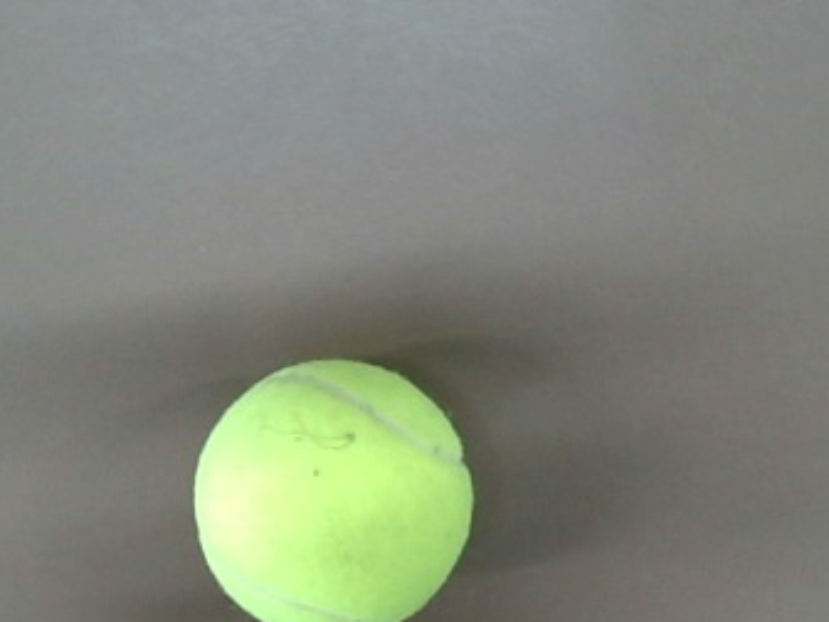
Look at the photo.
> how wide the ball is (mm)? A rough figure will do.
64mm
